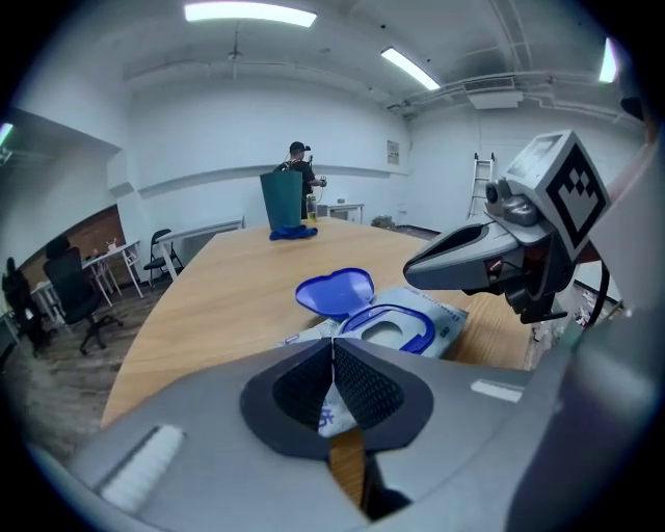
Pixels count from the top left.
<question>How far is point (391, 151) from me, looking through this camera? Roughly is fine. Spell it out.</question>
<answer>Three hundred eleven centimetres.</answer>
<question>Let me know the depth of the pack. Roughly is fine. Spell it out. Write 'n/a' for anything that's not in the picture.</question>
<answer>Fifteen centimetres.</answer>
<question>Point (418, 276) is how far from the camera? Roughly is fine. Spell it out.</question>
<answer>Fourteen centimetres.</answer>
